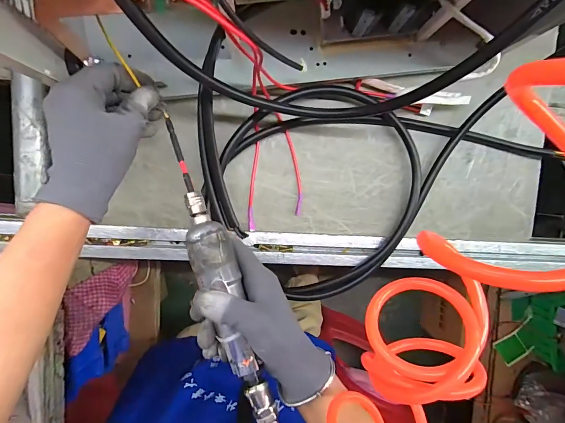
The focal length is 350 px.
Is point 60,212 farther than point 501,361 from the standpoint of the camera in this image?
No

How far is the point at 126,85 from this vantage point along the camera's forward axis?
0.33 metres

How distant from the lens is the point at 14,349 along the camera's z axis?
26.9cm

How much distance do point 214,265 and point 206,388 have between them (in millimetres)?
342

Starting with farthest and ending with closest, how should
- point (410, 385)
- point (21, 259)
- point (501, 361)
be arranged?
1. point (501, 361)
2. point (21, 259)
3. point (410, 385)

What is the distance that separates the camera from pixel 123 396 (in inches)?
24.24

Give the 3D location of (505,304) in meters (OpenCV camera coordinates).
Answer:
(0.578, 0.241, 0.869)

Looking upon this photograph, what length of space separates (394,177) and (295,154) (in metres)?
0.13

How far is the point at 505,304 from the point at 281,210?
764mm

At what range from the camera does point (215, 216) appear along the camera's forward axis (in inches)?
16.25

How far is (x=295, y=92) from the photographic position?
0.40 metres

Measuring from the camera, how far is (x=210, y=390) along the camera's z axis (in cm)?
56.0

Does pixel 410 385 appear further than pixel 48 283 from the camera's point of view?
No

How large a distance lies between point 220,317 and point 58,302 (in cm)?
13.7

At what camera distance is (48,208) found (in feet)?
0.91

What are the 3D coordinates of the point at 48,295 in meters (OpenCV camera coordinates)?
(-0.187, 0.068, 0.288)

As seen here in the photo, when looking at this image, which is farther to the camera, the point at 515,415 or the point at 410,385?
the point at 515,415

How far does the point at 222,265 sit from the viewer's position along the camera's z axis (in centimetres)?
32.5

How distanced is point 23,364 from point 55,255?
85mm

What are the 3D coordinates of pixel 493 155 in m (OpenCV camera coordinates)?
(0.275, -0.074, 0.441)

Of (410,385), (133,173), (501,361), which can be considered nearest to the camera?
(410,385)

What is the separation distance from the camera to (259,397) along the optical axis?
1.047 feet

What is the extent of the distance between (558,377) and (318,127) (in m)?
0.91
